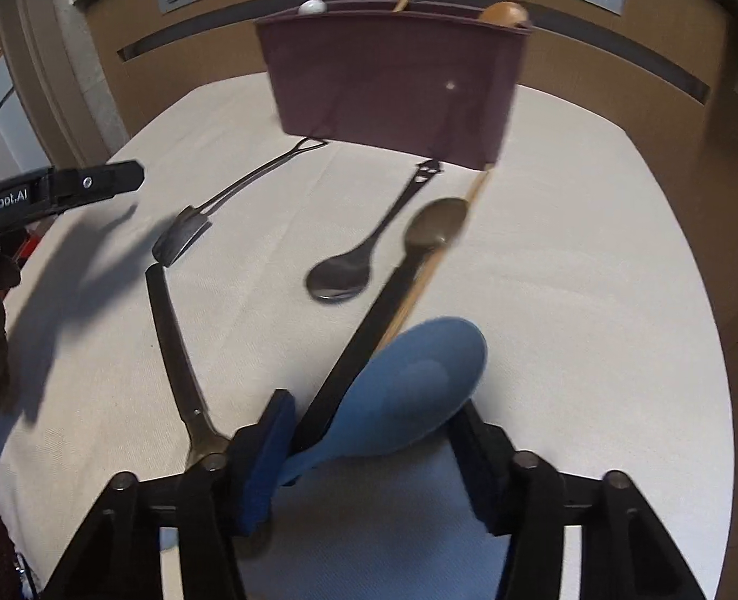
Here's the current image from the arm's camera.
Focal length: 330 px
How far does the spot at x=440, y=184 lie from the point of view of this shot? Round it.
Looks like 20 centimetres.
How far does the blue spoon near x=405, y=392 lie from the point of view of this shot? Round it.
Looks like 11 centimetres.
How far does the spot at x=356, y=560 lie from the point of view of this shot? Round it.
Looks like 9 centimetres.
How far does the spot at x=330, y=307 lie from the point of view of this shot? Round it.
Looks like 15 centimetres.
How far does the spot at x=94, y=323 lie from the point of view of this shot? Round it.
Looks like 15 centimetres.
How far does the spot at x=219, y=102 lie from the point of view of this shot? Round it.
Looks like 32 centimetres.
